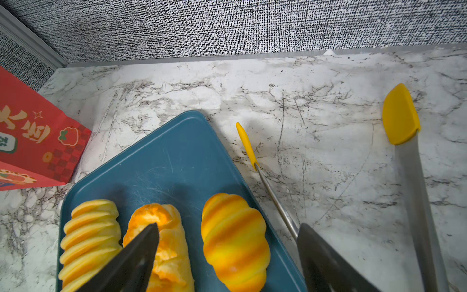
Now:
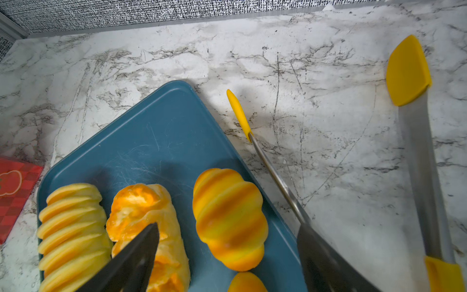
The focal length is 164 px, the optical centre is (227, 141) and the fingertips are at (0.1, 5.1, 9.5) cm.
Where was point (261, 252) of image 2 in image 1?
[263, 278]
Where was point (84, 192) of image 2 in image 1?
[104, 207]
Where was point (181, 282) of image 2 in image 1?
out of view
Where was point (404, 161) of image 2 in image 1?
[401, 197]
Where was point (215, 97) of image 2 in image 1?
[225, 126]
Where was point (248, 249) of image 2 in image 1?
[251, 274]
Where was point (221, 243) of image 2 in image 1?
[226, 265]
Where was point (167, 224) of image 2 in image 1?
[177, 244]
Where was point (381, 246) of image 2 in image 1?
[382, 281]
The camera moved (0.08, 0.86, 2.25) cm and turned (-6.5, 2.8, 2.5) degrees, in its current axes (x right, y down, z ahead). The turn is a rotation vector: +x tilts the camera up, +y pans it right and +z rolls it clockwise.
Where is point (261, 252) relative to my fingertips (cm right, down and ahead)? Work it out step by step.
Same point in image 1: (263, 278)
Lens distortion: small
Corrected for the turn = (263, 278) rotated by (6.5, -2.8, -2.5) degrees = (257, 247)
Disparity in y = 247 - 252 = -5 px, too small to triangulate
Depth ≈ 14.4 cm
Right of the camera ≈ 3.0 cm
Down from the camera ≈ 9.1 cm
From the fingertips = (right, down, depth) - fingertips = (3.0, 9.1, 14.4) - (0.1, 5.1, 9.5) = (2.9, 4.0, 4.9) cm
Between the fingers? no
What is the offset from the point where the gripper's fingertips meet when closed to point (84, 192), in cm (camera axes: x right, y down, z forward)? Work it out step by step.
Same point in image 1: (104, 207)
Lens distortion: small
Corrected for the turn = (104, 207) rotated by (6.5, -2.8, -2.5) degrees = (99, 194)
Disparity in x = 99 - 84 = 15 px
Pixels from centre = 99 - 227 = -128 px
Depth = (focal length * move right - pixels from centre * move ahead) / disparity = (164 * 0.08 - (-128) * 2.25) / 15 = (13.12 - (-288)) / 15 = 301.12 / 15 = 20.1 cm
Right of the camera ≈ -17.6 cm
Down from the camera ≈ 5.8 cm
From the fingertips = (right, down, depth) - fingertips = (-17.6, 5.8, 20.1) - (0.1, 5.1, 9.5) = (-17.7, 0.7, 10.6) cm
Between the fingers? no
